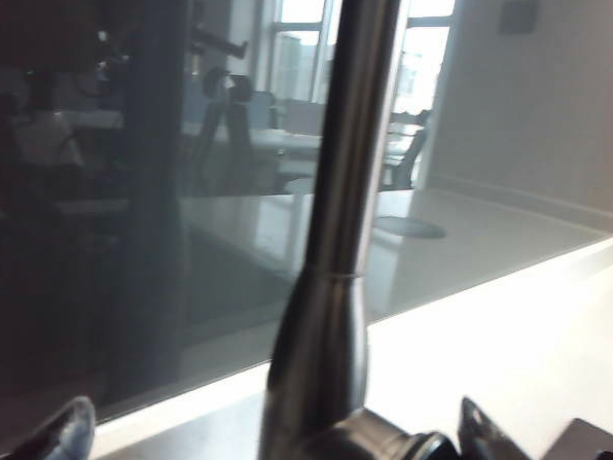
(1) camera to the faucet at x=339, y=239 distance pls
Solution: 171 mm
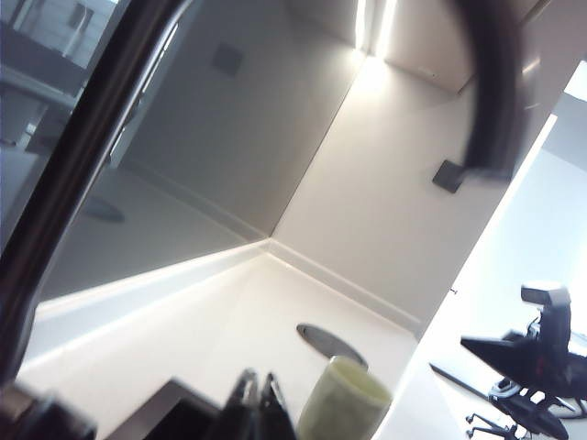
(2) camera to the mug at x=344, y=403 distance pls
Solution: 468 mm
